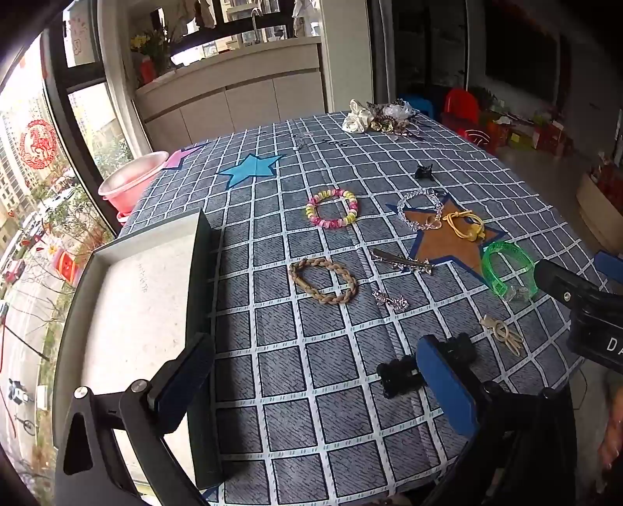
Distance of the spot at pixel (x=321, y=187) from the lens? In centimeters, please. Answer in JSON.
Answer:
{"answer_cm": 32.3}
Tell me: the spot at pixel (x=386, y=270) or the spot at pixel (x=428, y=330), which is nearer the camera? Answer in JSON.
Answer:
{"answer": "spot at pixel (x=428, y=330)"}
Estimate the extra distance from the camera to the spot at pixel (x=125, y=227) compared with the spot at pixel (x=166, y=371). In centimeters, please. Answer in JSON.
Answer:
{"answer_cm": 26.6}
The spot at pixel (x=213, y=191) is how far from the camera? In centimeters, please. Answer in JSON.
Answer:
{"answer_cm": 36.0}
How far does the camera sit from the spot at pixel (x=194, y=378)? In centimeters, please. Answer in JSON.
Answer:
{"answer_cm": 8.1}
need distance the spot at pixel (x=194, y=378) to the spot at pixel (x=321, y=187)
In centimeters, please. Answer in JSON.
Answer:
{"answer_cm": 29.3}
